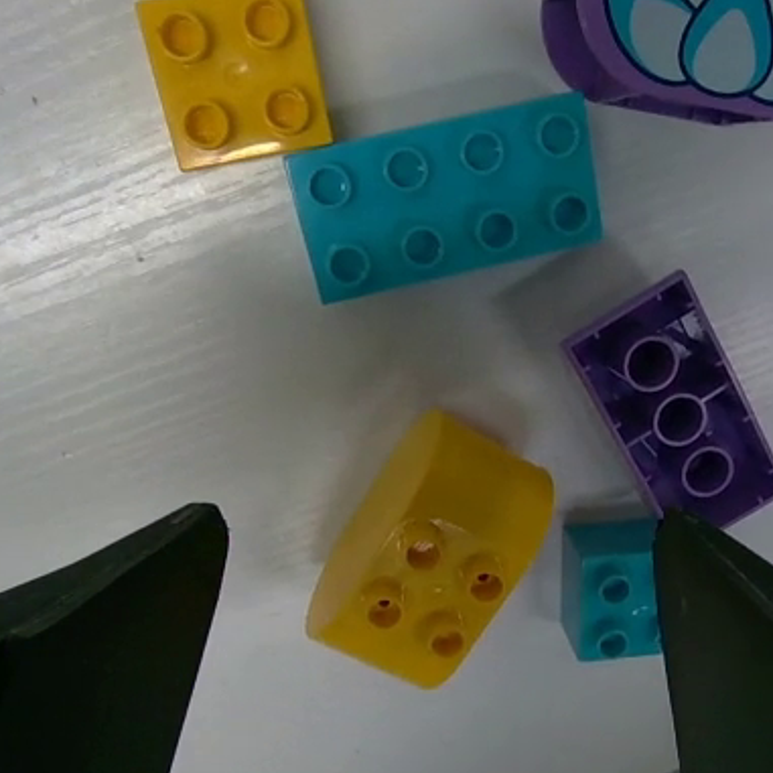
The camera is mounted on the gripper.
depth of the purple lego at (x=654, y=370)
Answer in m. Number only.
0.186

Tell me how wide the purple lego at (x=654, y=370) is. Answer in m. Number only.
0.031

How far off is the yellow brick at (x=443, y=536) from whoever took this picture, in m? Number only.
0.171

